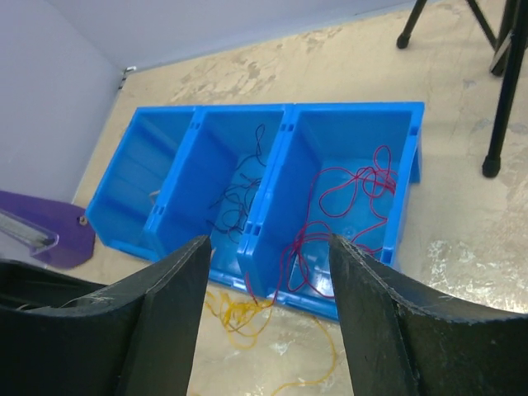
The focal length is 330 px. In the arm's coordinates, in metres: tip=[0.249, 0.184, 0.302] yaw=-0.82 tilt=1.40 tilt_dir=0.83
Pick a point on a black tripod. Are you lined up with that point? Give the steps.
Black tripod: pixel (510, 43)
Spot straight below the gripper: (375, 325)
Offset right in the image ≈ 0.179 m
Offset up in the image ≈ 0.215 m
Image right, in the arm's axes = (cos(yaw), sin(yaw)) = (cos(-0.82), sin(-0.82)) = (0.682, -0.731)
Image up, in the arm's axes = (-sin(yaw), cos(yaw)) = (0.731, 0.682)
Move = offset right * image right + offset up * image up = 0.179 * (0.682, -0.731) + 0.215 * (0.731, 0.682) = (0.279, 0.016) m
Goal = tip + move = (0.249, 0.184) + (0.279, 0.016) = (0.528, 0.200) m
Length of the move = sqrt(0.279^2 + 0.016^2) = 0.279 m
Lined up (within 0.02 m)? 0.279 >= 0.02, so no
